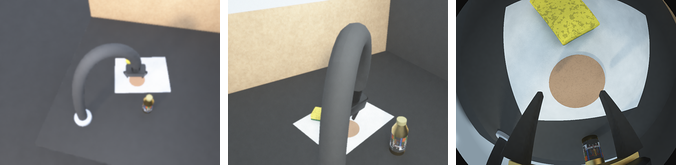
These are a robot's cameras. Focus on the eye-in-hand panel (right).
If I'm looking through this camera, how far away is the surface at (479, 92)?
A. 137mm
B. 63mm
A. 137mm
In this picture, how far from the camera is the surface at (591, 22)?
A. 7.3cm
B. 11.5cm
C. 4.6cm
A. 7.3cm
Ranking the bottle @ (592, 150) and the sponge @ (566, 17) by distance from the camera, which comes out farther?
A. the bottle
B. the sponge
A. the bottle
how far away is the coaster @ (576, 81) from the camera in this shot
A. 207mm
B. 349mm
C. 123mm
C. 123mm
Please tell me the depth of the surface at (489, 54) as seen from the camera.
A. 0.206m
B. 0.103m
B. 0.103m
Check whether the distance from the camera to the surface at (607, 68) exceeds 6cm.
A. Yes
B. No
A. Yes
